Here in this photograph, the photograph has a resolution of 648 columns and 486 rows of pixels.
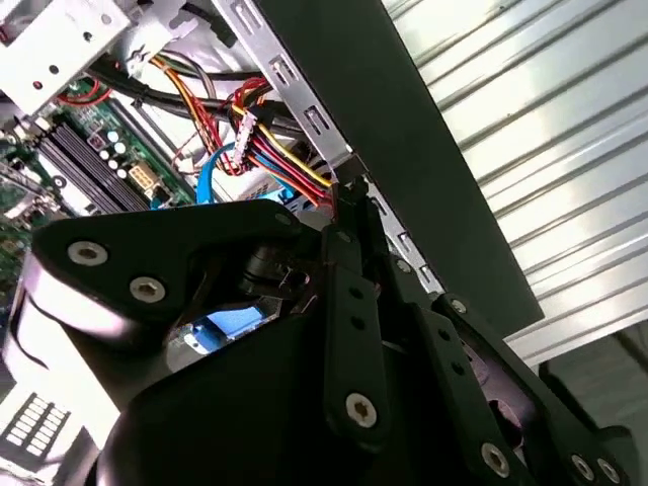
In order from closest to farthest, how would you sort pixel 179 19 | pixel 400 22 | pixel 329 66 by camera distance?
pixel 329 66 < pixel 179 19 < pixel 400 22

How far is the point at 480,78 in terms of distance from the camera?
1.017ft

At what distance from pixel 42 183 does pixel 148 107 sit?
113mm

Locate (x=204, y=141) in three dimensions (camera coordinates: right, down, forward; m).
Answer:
(-0.074, -0.063, 0.251)

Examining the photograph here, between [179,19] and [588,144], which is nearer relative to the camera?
[179,19]

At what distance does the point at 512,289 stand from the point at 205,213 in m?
0.161

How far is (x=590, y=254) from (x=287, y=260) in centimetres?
39.5

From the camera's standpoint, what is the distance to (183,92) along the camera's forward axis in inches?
9.47

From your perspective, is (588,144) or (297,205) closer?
(297,205)

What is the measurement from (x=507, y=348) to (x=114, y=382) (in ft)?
0.319

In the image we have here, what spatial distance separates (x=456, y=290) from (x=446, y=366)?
12.0 centimetres

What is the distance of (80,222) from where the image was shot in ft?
0.248

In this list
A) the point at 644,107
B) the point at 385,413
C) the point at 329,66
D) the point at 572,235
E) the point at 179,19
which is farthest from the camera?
the point at 572,235

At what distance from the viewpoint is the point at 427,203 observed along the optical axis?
0.173 metres

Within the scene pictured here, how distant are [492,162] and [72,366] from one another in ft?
1.144

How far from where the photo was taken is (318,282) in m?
0.099

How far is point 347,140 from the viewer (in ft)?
0.521

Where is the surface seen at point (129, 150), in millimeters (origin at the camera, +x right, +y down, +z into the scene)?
(-152, -71, 313)

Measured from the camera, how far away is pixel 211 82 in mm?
280

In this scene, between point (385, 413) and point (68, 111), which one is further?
point (68, 111)

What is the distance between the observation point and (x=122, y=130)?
0.307 m

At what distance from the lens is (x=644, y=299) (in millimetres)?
419

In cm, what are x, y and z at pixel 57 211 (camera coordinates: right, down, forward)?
(-22.6, -2.6, 33.9)
